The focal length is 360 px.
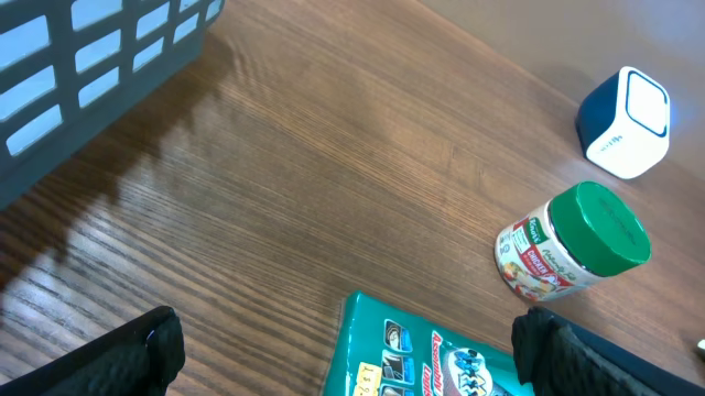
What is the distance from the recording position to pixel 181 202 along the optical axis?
0.216 metres

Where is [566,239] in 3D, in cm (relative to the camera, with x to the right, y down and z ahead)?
(14.6, 2.8, 24.3)

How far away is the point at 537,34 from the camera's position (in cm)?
52.9

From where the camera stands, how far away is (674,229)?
471mm

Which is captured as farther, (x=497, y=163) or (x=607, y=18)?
(x=607, y=18)

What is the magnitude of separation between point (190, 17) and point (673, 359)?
48.7cm

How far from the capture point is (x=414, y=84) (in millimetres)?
402

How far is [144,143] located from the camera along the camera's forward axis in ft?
0.747

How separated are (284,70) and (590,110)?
434 millimetres

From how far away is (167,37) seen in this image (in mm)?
212

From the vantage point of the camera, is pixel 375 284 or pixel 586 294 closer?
pixel 375 284

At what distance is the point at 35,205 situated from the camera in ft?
0.604

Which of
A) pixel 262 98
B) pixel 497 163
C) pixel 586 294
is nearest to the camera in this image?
pixel 262 98

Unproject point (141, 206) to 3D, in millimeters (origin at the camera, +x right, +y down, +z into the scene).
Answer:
(-123, 4, 206)

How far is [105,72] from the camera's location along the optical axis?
0.175 m

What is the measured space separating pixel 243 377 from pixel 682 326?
43.2 centimetres

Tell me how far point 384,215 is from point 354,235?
3.6 cm
